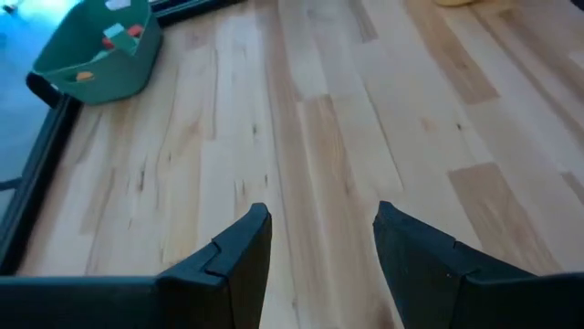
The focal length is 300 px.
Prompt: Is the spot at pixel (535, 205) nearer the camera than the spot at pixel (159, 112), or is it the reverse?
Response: The spot at pixel (535, 205)

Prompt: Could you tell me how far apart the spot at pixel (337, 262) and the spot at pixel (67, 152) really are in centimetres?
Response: 42.8 cm

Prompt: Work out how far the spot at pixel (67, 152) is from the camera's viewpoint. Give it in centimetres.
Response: 43.7 cm

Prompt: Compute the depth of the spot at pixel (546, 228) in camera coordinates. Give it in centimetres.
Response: 24.2 cm

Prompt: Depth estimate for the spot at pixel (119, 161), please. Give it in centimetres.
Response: 40.0 cm

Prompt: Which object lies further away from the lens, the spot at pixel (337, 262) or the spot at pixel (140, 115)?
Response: The spot at pixel (140, 115)

